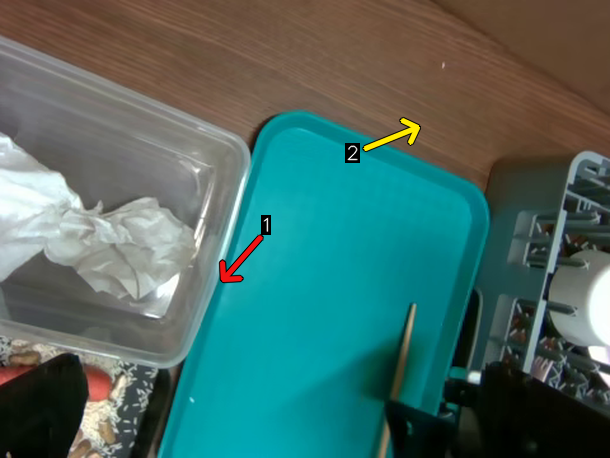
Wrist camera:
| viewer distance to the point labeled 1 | 0.415 m |
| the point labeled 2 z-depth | 0.495 m |
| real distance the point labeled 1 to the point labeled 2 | 0.286 m |
